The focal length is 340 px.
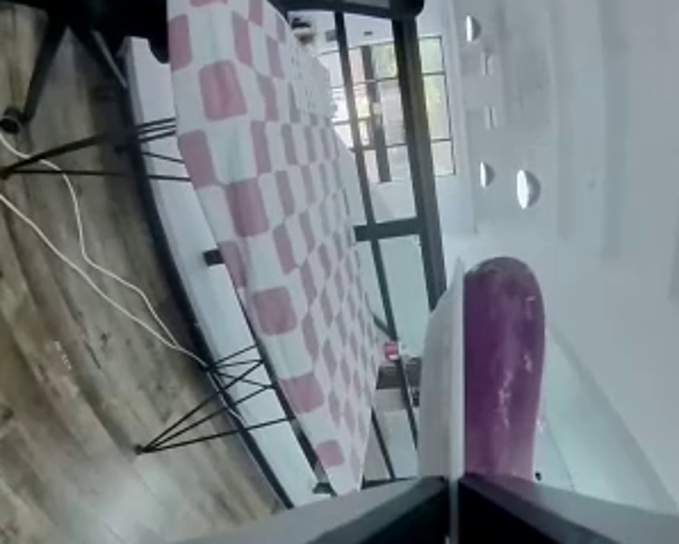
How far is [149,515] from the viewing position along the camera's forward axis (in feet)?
3.434

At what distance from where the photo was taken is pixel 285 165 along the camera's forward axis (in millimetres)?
726

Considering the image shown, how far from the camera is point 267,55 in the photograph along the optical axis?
66.6 cm

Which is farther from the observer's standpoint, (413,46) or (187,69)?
(413,46)

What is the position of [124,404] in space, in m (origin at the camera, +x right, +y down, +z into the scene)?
(-0.759, 0.423, 1.106)

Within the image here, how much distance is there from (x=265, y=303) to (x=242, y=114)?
0.321m

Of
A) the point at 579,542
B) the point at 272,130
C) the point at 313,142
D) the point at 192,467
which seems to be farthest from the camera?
the point at 192,467

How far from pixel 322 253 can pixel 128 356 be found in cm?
83.4

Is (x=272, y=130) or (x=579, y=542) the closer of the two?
(x=579, y=542)

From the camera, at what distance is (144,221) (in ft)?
4.413

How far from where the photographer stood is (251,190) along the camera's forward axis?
587 millimetres

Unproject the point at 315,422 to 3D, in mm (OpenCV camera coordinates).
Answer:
(-63, 324, 720)

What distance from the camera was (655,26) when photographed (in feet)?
7.885

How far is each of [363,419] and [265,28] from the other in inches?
40.29

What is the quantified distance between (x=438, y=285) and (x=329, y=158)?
63.7 cm

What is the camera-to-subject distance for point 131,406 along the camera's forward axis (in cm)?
113.0

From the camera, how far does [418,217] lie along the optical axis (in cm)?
124.7

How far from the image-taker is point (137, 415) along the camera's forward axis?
114.4 centimetres

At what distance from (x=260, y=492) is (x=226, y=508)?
32.3 centimetres

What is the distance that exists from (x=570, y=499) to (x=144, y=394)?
4.673 ft

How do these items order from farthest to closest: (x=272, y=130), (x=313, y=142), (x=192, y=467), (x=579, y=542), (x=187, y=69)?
(x=192, y=467), (x=313, y=142), (x=272, y=130), (x=187, y=69), (x=579, y=542)

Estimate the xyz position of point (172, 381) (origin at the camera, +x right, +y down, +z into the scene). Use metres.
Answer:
(-0.683, 0.414, 1.339)

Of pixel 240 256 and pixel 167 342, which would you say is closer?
pixel 240 256
